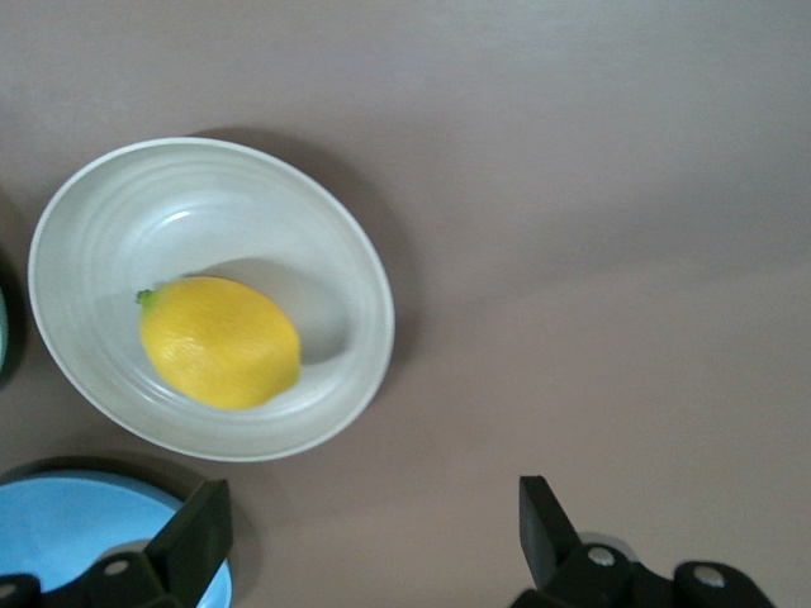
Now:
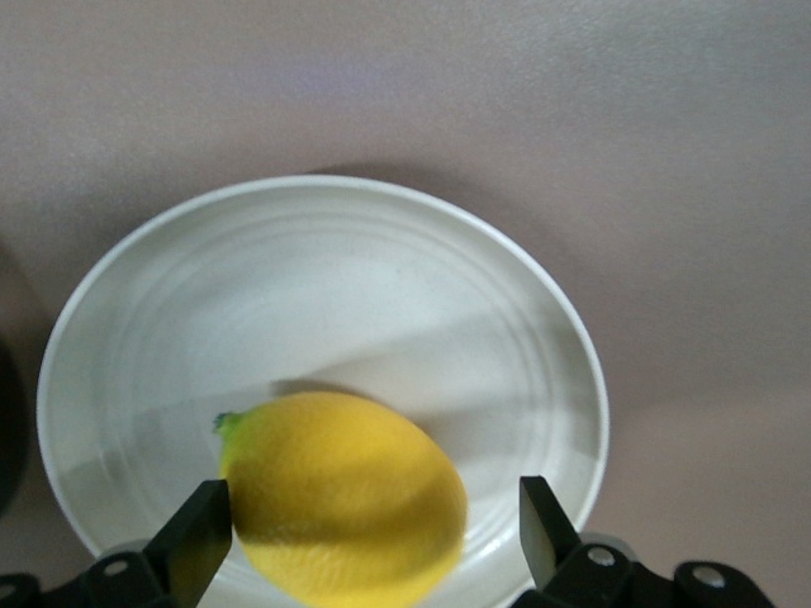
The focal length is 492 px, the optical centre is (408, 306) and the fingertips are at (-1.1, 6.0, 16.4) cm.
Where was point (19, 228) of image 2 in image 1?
[9, 174]
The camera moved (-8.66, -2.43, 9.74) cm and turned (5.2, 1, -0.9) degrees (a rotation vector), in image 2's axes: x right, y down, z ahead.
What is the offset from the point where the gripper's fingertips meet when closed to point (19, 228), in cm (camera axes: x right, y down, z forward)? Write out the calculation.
Match in image 1: (9, 174)
Lens distortion: small, but the shift is too small to rely on once the turn is undone
Depth by eye ~ 17.6 cm
Right of the camera ~ -14.1 cm
Down from the camera ~ -2.8 cm
From the fingertips = (right, down, depth) - fingertips = (-14.1, -2.8, 17.6) - (-1.1, 6.0, 16.4) = (-13.0, -8.8, 1.2) cm
Would the fingertips close on that exact spot? no
